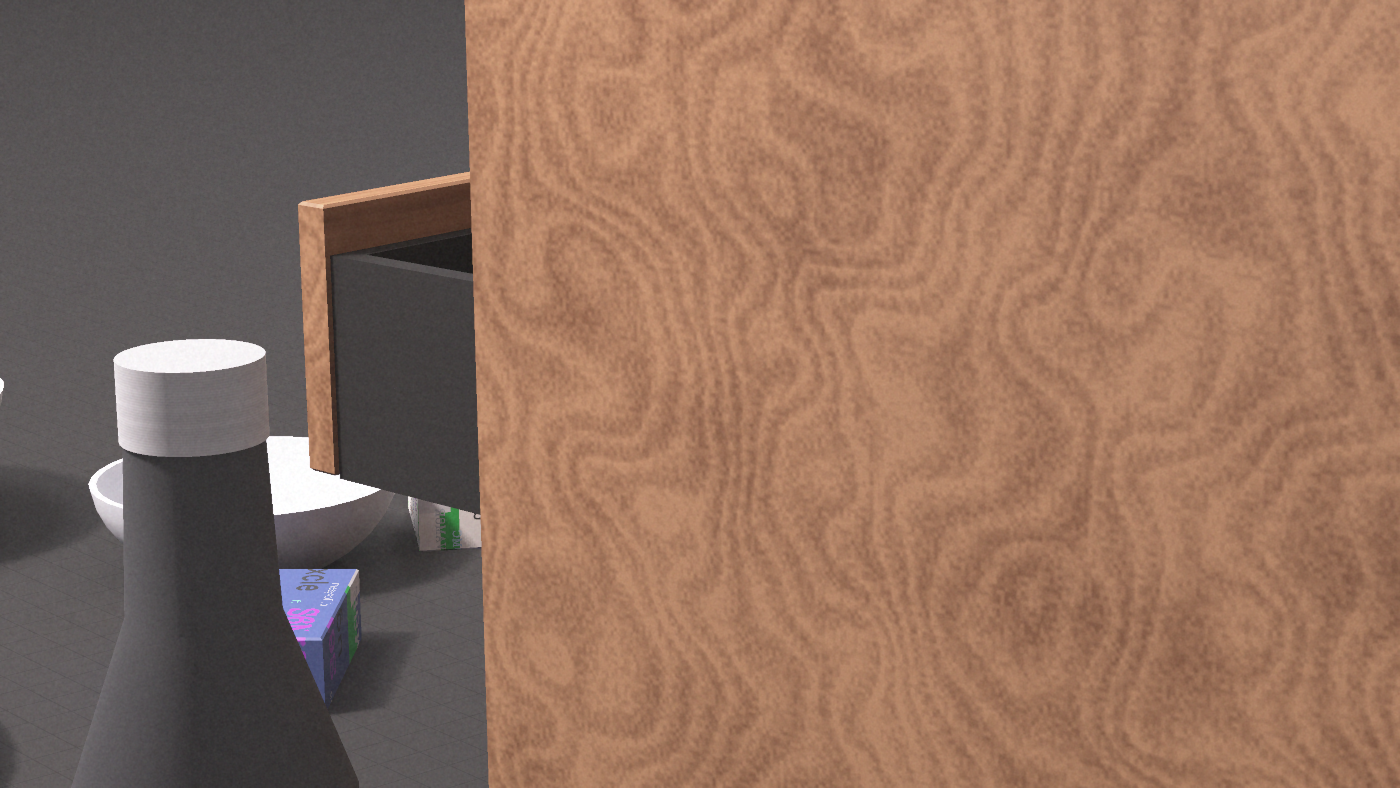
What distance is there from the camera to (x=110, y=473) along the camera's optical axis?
48.70 inches

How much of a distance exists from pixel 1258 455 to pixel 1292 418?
0.013 metres

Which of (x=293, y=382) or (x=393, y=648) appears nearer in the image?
(x=393, y=648)

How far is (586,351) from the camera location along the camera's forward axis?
810mm

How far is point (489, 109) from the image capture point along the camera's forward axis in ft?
2.685

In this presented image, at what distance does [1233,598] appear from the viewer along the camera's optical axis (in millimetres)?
680

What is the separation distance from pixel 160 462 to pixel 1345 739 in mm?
277

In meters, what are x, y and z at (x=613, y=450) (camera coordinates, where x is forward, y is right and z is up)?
(0.810, -0.024, -0.016)

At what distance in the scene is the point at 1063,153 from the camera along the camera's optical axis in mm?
689

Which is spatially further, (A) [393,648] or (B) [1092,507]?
(A) [393,648]

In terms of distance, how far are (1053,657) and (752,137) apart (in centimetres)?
15.4

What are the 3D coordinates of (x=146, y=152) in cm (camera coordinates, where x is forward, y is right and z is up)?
(233.1, -44.2, 19.3)

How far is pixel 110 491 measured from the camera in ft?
4.046

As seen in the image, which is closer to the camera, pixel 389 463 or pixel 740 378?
pixel 740 378

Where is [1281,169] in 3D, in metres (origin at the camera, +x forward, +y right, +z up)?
(0.650, 0.129, 0.050)

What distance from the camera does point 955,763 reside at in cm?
74.7

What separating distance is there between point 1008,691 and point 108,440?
80.2 cm

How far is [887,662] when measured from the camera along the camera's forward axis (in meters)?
0.756

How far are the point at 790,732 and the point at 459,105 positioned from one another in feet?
6.014

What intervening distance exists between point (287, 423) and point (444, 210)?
546 millimetres

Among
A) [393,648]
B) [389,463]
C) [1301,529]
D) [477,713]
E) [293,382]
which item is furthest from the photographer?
[293,382]

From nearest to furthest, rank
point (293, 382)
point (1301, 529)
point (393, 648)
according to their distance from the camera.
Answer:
point (1301, 529)
point (393, 648)
point (293, 382)

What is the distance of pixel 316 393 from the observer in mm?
924
